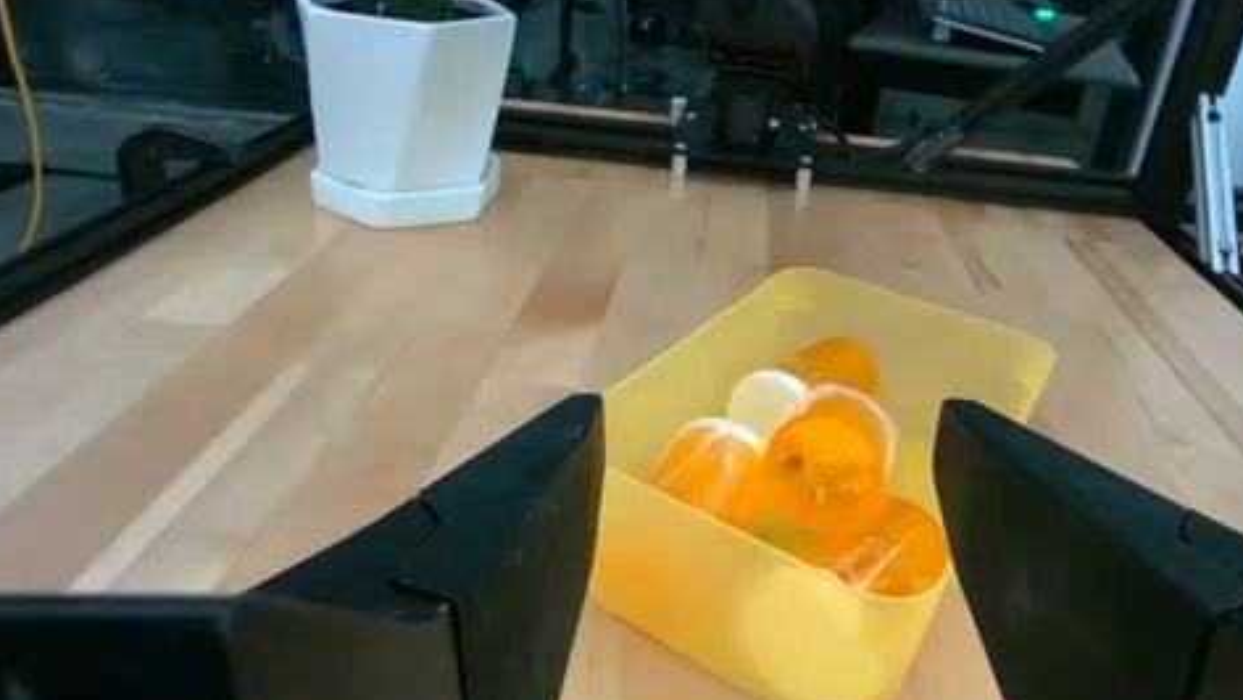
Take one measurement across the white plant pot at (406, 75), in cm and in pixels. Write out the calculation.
Physical size ≈ 13.3 cm
Edges: (405, 22), (405, 225)
Apparent size = 225 - 22 = 203 px
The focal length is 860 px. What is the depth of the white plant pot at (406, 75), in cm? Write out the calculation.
Depth = focal length × physical size / apparent size = 860 × 13.3 / 203 = 56.3 cm
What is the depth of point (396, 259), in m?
0.533
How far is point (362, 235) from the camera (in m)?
0.562
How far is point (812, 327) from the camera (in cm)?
41.4
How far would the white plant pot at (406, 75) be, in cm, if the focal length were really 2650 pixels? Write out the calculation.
Depth = focal length × physical size / apparent size = 2650 × 13.3 / 203 = 173.6 cm
